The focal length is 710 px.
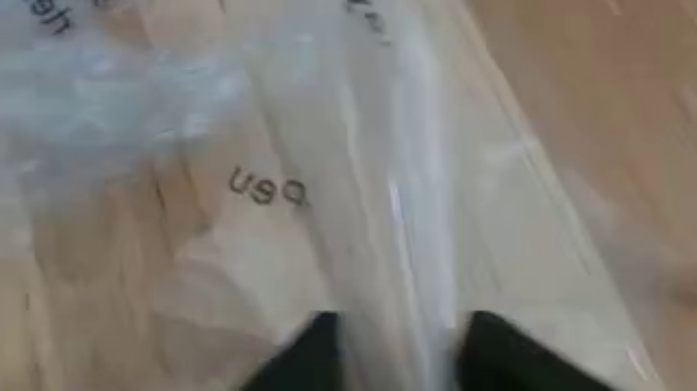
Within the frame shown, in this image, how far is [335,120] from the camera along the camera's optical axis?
10.9 centimetres

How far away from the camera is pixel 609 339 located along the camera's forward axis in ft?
0.308

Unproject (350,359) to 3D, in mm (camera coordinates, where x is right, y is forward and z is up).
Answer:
(0, 97, -23)

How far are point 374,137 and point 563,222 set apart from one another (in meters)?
0.030

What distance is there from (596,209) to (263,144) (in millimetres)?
50

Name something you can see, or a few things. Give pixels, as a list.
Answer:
- clear plastic wrapper [381, 255]

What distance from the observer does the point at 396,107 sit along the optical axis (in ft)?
0.356

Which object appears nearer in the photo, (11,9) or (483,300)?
(483,300)

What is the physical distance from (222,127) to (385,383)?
46mm

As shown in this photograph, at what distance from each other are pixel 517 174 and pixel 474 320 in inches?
0.87

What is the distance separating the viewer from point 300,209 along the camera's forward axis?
0.104m

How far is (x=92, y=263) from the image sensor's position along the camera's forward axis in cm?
10.5

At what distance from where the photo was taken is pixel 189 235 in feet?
0.338

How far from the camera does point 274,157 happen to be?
0.353ft

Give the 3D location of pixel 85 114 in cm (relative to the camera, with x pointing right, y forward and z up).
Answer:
(-4.2, 11.2, 1.3)

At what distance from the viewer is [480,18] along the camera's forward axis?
0.114m

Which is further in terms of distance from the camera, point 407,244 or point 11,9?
point 11,9
